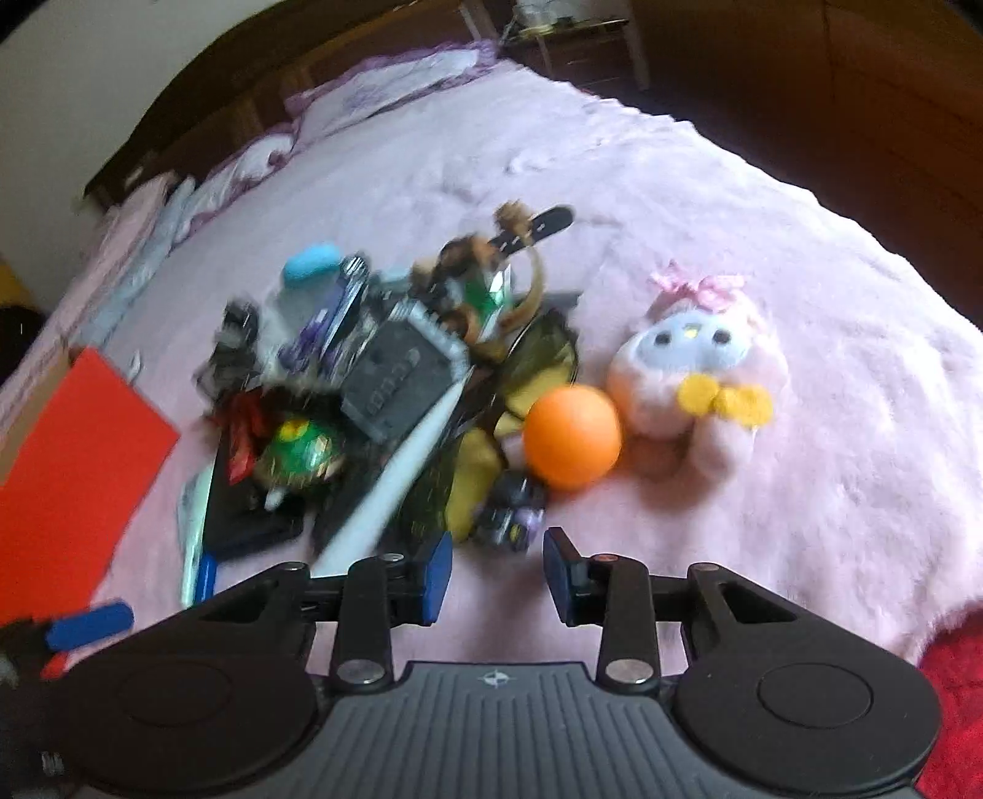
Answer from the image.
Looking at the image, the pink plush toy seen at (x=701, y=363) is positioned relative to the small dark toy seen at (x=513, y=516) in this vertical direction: up.
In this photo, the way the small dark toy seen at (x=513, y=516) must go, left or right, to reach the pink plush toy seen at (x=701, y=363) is right.
